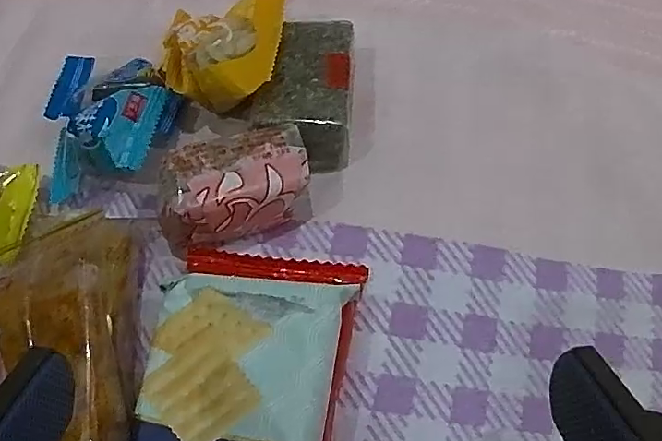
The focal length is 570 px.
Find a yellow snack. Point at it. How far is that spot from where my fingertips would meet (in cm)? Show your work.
Where the fingertips would meet: at (317, 341), depth ~ 12.9 cm
Yellow snack: at (215, 61), depth ~ 20.8 cm
Forward = object depth - fingertip depth = 20.8 - 12.9 = 7.9 cm
Right of the fingertips ~ -3.8 cm
Down from the fingertips ~ -8.3 cm
Straight-line distance = sqrt(forward**2 + right**2 + down**2) = sqrt(7.9**2 + (-3.8)**2 + (-8.3)**2) = 12.1 cm
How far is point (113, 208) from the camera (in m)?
0.21
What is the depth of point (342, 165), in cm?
21.8
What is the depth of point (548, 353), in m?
0.18
